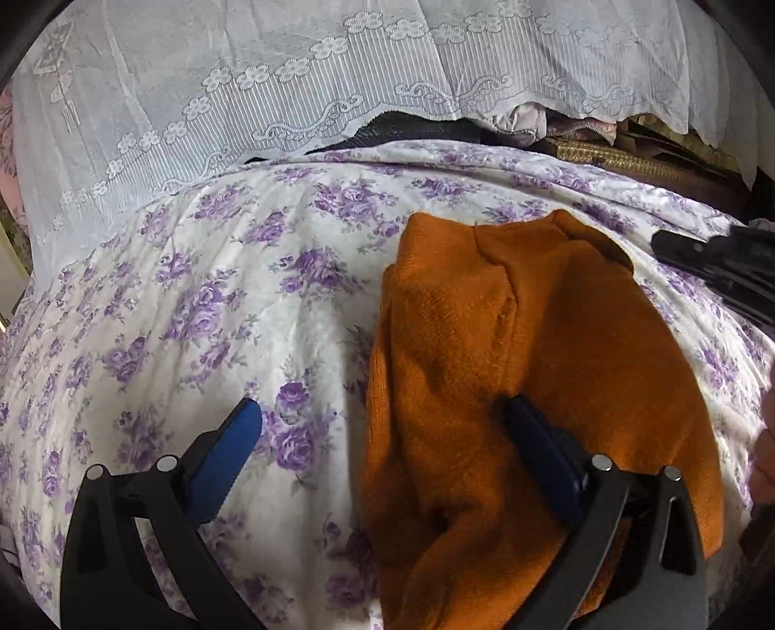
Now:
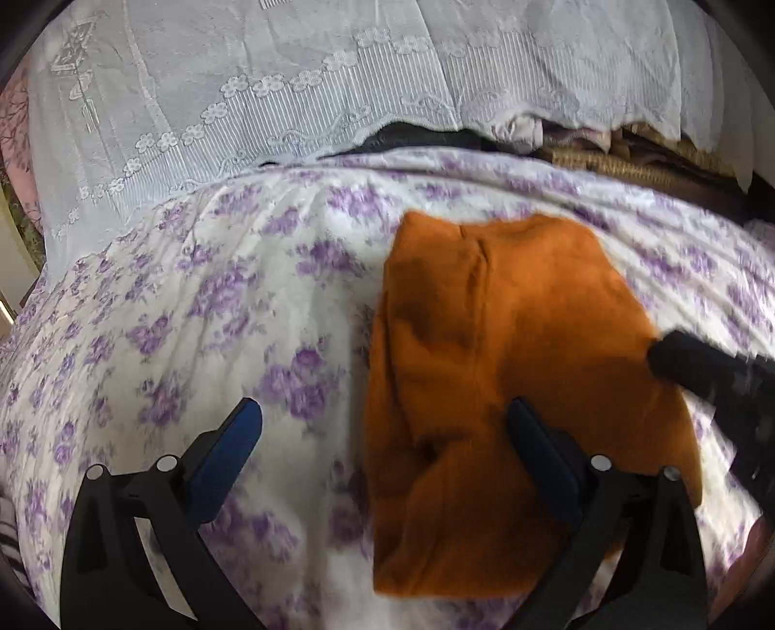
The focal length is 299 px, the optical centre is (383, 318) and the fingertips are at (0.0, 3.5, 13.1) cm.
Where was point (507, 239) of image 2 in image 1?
[525, 243]
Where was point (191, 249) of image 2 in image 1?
[170, 259]
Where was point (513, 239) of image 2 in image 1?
[531, 242]
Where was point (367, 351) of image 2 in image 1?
[362, 384]
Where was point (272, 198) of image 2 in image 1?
[256, 199]
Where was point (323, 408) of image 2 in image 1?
[313, 456]
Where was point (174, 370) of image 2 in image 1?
[150, 404]
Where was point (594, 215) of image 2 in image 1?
[608, 215]
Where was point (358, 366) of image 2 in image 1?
[350, 404]
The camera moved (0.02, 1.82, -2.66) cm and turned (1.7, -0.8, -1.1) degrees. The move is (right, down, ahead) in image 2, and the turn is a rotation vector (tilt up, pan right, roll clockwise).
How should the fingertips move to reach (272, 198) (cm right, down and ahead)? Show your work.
Match in image 1: (256, 199)
Lens distortion: too large to triangulate
Estimated depth ≈ 29.4 cm
Right of the camera ≈ -12.2 cm
Down from the camera ≈ -13.1 cm
Offset = (right, down, depth) - fingertips = (-12.2, -13.1, 29.4) - (0.0, 3.5, 13.1) = (-12.2, -16.6, 16.3) cm
Between the fingers? no
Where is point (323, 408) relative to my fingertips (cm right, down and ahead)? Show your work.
Match in image 1: (313, 456)
Lens distortion: too large to triangulate
Estimated depth ≈ 13.8 cm
Right of the camera ≈ -2.9 cm
Down from the camera ≈ 4.4 cm
Offset = (right, down, depth) - fingertips = (-2.9, 4.4, 13.8) - (0.0, 3.5, 13.1) = (-2.9, 0.9, 0.7) cm
Between the fingers? maybe
